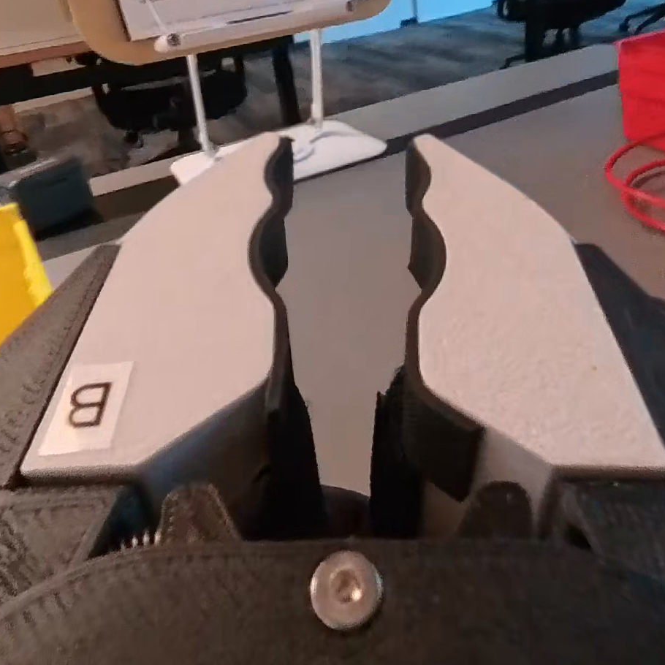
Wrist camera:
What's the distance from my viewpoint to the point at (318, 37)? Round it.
Roughly 24 in.
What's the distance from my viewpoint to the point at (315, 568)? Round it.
Roughly 2 in.
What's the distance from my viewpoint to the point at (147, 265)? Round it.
Roughly 4 in.
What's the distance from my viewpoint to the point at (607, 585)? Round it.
Roughly 2 in.
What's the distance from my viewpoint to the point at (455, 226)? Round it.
Roughly 4 in.
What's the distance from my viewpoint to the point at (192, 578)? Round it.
Roughly 2 in.
